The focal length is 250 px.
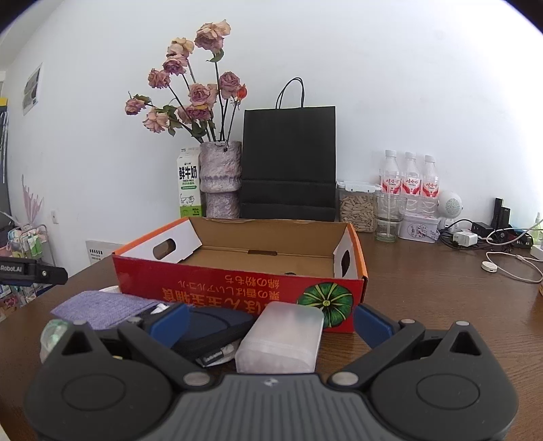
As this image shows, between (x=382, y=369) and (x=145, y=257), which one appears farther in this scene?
(x=145, y=257)

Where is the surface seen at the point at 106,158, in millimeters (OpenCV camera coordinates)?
(-754, -394, 915)

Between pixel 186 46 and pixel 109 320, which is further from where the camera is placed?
pixel 186 46

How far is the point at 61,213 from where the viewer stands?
112.3cm

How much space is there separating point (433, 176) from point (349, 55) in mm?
442

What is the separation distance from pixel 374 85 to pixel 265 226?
54.9 centimetres

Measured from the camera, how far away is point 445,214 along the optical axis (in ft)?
1.980

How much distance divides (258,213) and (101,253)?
95.0 centimetres

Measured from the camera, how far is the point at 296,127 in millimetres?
603

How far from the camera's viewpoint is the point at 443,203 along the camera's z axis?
59.6 cm

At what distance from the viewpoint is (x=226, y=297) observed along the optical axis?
278 millimetres

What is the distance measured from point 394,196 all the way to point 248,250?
376 mm

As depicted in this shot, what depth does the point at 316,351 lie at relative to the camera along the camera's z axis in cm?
19.2

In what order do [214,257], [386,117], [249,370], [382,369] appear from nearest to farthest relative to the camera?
[382,369] → [249,370] → [214,257] → [386,117]

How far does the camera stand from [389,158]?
0.625 meters

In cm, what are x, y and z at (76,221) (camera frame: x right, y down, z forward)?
(-109.6, -13.4, 109.6)

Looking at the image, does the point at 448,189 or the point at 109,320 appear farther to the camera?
the point at 448,189

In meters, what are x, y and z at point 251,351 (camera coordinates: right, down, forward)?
(-0.017, 0.088, 0.195)

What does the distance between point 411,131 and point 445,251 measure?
1.212 feet

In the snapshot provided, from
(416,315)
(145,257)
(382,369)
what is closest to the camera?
(382,369)

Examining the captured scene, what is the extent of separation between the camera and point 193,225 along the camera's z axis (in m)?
0.517

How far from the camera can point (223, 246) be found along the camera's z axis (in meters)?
0.518

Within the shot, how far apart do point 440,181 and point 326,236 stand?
477 millimetres
